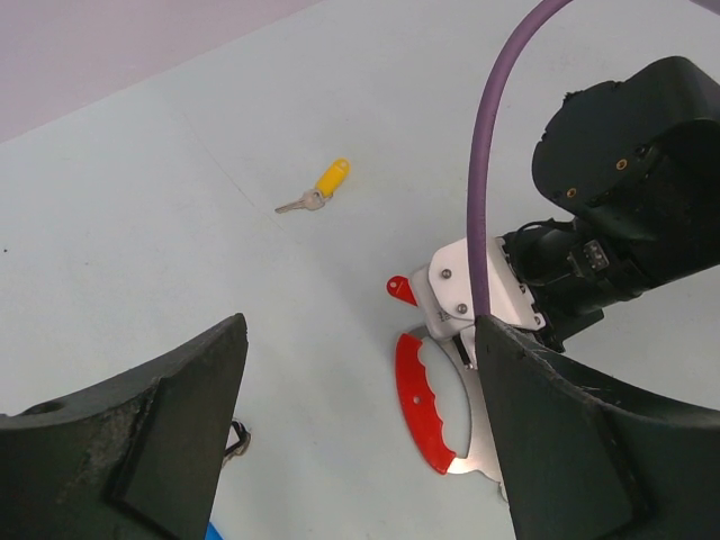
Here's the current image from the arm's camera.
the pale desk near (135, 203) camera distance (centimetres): 48.0
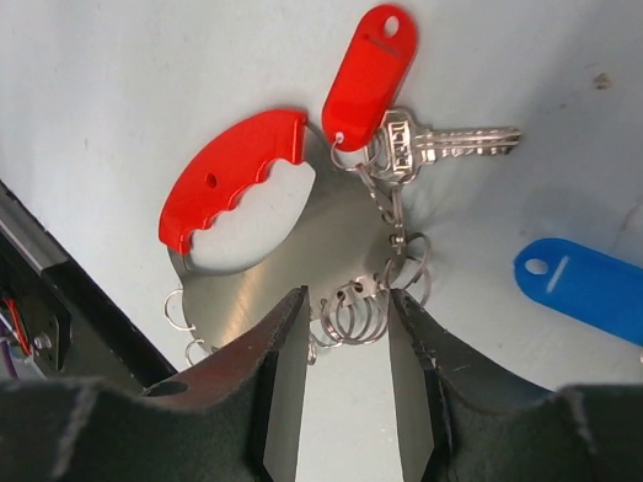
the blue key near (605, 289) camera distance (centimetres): 12.6
